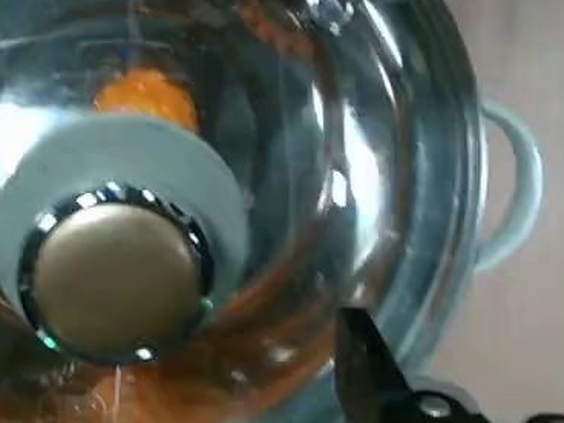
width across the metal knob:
4 cm
